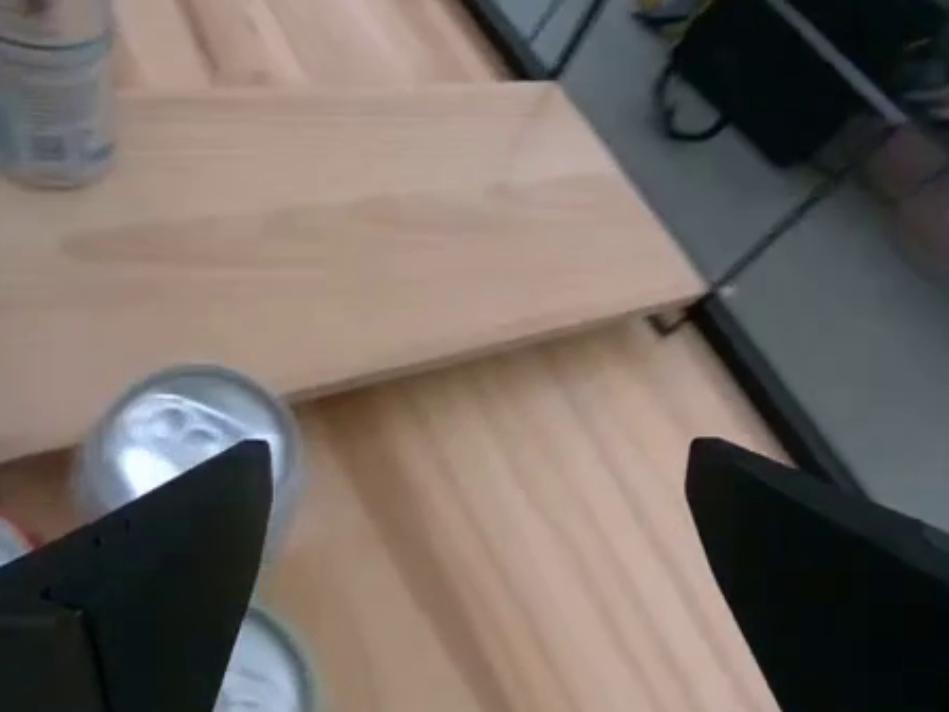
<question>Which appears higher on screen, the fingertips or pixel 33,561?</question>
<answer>In the frame, the fingertips appear higher than pixel 33,561.</answer>
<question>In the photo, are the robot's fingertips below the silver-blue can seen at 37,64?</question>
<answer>Yes.</answer>
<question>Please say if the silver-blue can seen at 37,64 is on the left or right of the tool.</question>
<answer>Left, no doubt.</answer>
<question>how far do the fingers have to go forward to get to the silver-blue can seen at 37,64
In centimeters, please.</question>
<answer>18.7 cm along the approach axis.</answer>
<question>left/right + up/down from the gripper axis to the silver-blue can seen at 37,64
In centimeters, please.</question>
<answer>Shift 15.9 cm to the left and 6.5 cm up.</answer>
